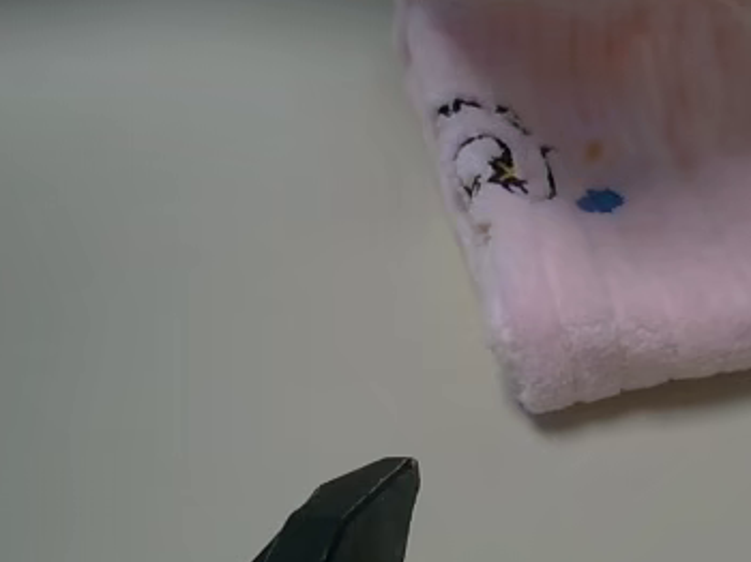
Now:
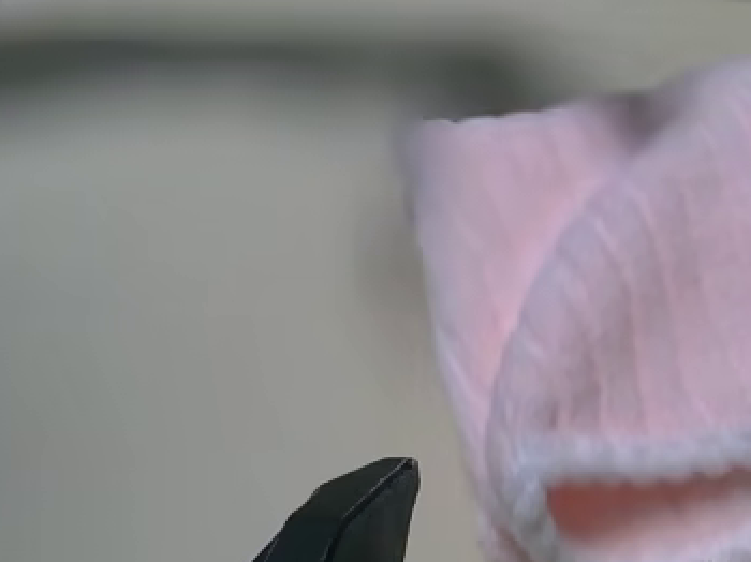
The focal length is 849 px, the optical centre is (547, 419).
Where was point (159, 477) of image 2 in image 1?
[167, 311]
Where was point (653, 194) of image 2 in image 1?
moved
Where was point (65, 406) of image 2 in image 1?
[66, 249]
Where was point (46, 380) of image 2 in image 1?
[44, 225]
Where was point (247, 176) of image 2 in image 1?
[231, 24]
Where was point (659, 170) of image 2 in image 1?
moved
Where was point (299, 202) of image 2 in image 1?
[286, 47]
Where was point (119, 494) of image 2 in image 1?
[128, 328]
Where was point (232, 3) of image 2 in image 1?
out of view
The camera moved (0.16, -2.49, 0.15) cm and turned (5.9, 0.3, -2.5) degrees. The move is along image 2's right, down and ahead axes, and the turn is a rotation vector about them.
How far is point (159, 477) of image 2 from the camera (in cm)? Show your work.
In image 1: (167, 311)
Lens distortion: small
Corrected for the turn = (167, 311) rotated by (-5.9, -0.3, 2.5) degrees = (168, 382)
Shift in y = 382 − 477 = -95 px
Pixels from centre = 382 − 419 = -37 px
Depth = (focal length × move down − pixels from centre × move ahead) ÷ shift = (849 × (-2.49) − (-37) × 0.15) ÷ (-95) = (-2114.01 − (-5.55)) ÷ (-95) = -2108.46 ÷ (-95) = 22.2 cm
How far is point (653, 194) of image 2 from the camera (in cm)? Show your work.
In image 1: it moved, so can't triangulate
Depth ≈ 22.2 cm
